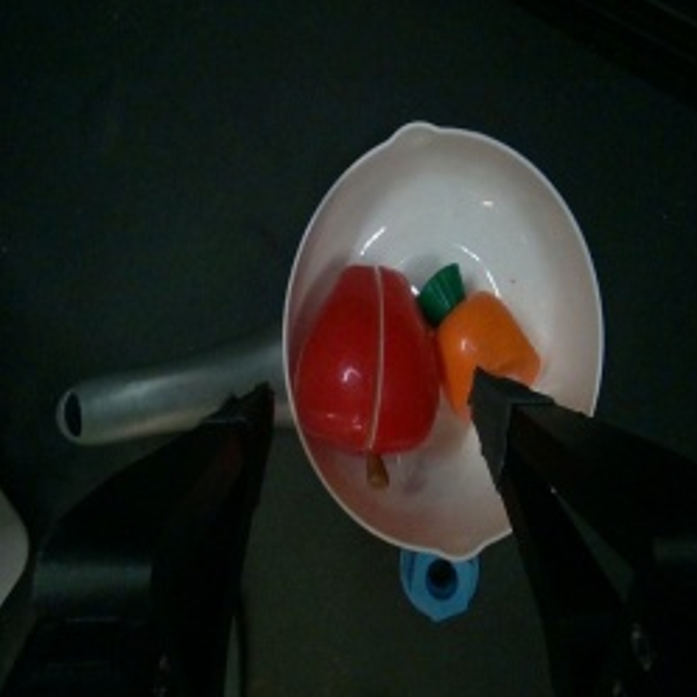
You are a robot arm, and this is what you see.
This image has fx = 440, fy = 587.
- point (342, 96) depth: 208 millimeters
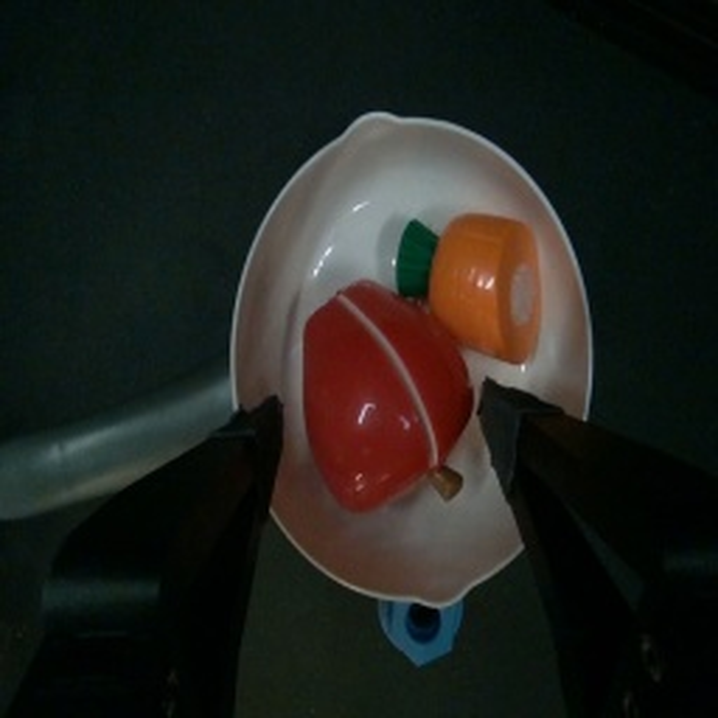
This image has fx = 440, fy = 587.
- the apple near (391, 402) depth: 131 millimeters
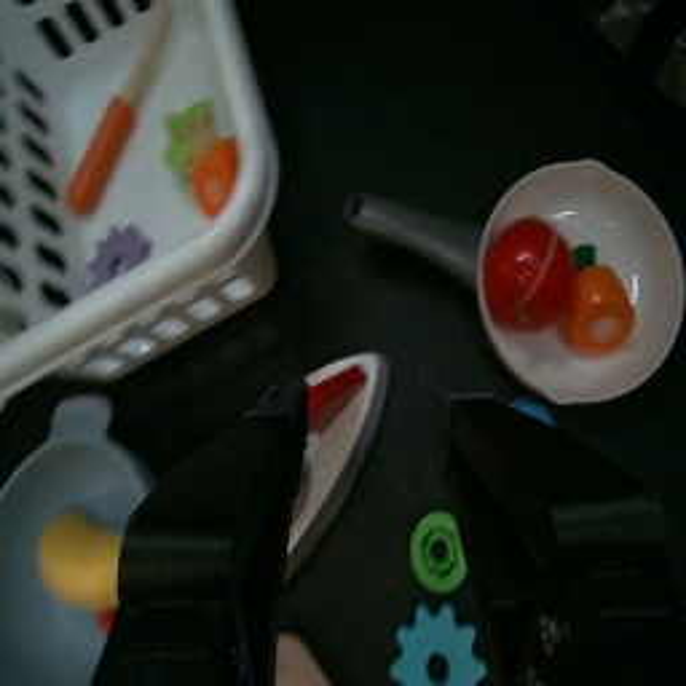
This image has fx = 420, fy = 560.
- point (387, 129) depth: 361 millimeters
